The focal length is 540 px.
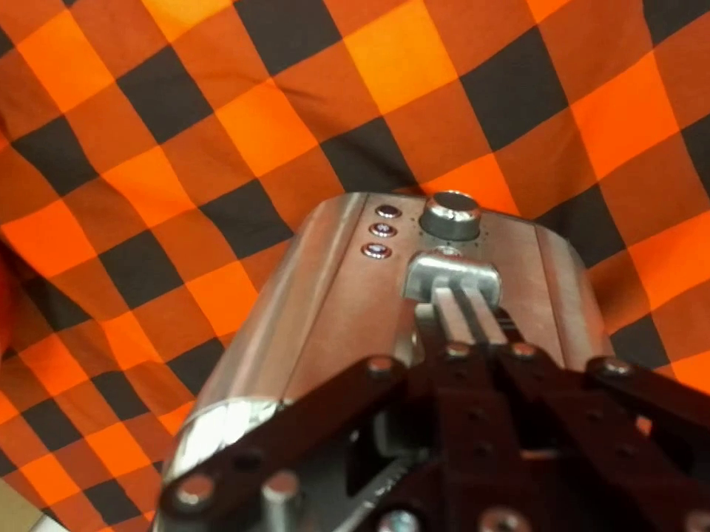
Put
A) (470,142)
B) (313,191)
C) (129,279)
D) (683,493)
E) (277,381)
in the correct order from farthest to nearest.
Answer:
(129,279) → (313,191) → (470,142) → (277,381) → (683,493)

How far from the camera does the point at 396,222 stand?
0.26 metres

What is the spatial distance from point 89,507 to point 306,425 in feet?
1.45

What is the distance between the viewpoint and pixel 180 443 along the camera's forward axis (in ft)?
0.57

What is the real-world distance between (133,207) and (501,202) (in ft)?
0.72

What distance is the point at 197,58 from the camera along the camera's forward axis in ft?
0.96

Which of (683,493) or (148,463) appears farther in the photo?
(148,463)

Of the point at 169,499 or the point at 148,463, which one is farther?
the point at 148,463

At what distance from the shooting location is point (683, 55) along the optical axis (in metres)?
0.25

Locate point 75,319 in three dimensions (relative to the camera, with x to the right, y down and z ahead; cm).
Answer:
(-19.2, 3.7, 37.2)

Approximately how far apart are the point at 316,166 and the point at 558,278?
0.14 m

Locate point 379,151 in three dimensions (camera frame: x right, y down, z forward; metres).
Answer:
(0.014, -0.063, 0.297)

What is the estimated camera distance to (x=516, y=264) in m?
0.24

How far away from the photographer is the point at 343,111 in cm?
29.2

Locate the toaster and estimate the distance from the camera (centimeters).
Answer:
(356,324), 19.6 centimeters

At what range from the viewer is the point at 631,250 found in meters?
0.28

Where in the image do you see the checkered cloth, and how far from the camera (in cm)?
(274, 128), 30.2 cm

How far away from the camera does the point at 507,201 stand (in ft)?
0.97

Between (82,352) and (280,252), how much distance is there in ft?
0.56
